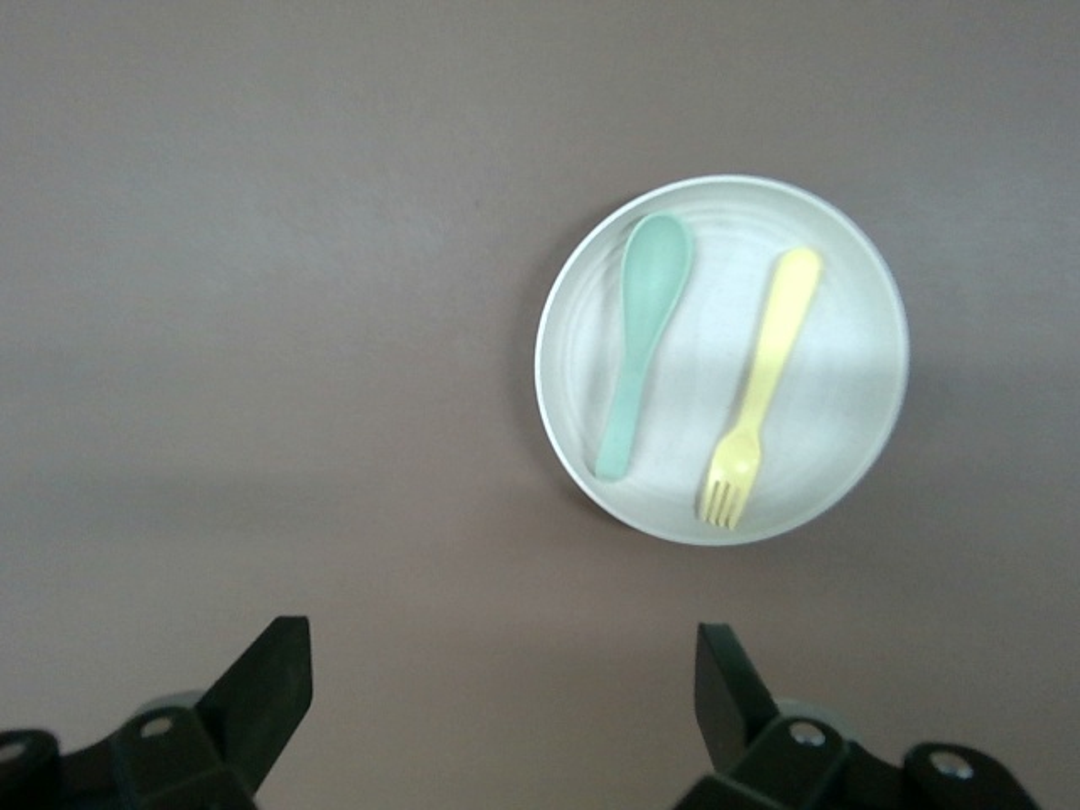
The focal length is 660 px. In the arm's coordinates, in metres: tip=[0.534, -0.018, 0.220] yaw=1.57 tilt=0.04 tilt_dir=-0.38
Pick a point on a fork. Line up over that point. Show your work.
Fork: pixel (736, 456)
Going straight down, the gripper lands at: (533, 471)
Gap right in the image ≈ 0.118 m
Gap up in the image ≈ 0.008 m
Image right, in the arm's axes = (cos(yaw), sin(yaw)) = (cos(1.57), sin(1.57)) = (0.001, 1.000)
Image up, in the arm's axes = (-sin(yaw), cos(yaw)) = (-1.000, 0.001)
Move = gap right · image right + gap up · image up = 0.118 · (0.001, 1.000) + 0.008 · (-1.000, 0.001) = (-0.008, 0.118) m
Goal = tip + move = (0.534, -0.018) + (-0.008, 0.118) = (0.526, 0.100) m
Length of the move = √((-0.008)² + 0.118²) = 0.118 m
Lined up before moving (within 0.02 m)? 0.118 ≥ 0.02, so no
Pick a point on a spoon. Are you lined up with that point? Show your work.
Spoon: pixel (658, 253)
Going straight down, the gripper lands at: (533, 471)
Gap right in the image ≈ 0.072 m
Gap up in the image ≈ 0.123 m
Image right, in the arm's axes = (cos(yaw), sin(yaw)) = (cos(1.57), sin(1.57)) = (0.001, 1.000)
Image up, in the arm's axes = (-sin(yaw), cos(yaw)) = (-1.000, 0.001)
Move = gap right · image right + gap up · image up = 0.072 · (0.001, 1.000) + 0.123 · (-1.000, 0.001) = (-0.123, 0.072) m
Goal = tip + move = (0.534, -0.018) + (-0.123, 0.072) = (0.411, 0.054) m
Length of the move = √((-0.123)² + 0.072²) = 0.143 m
Lined up (within 0.02 m)? 0.143 ≥ 0.02, so no
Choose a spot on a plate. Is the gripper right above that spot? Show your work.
Plate: pixel (834, 412)
Going straight down, the gripper lands at: (533, 471)
Gap right in the image ≈ 0.176 m
Gap up in the image ≈ 0.032 m
Image right, in the arm's axes = (cos(yaw), sin(yaw)) = (cos(1.57), sin(1.57)) = (0.001, 1.000)
Image up, in the arm's axes = (-sin(yaw), cos(yaw)) = (-1.000, 0.001)
Move = gap right · image right + gap up · image up = 0.176 · (0.001, 1.000) + 0.032 · (-1.000, 0.001) = (-0.032, 0.176) m
Goal = tip + move = (0.534, -0.018) + (-0.032, 0.176) = (0.502, 0.158) m
Length of the move = √((-0.032)² + 0.176²) = 0.179 m
Lined up (within 0.02 m)? 0.179 ≥ 0.02, so no
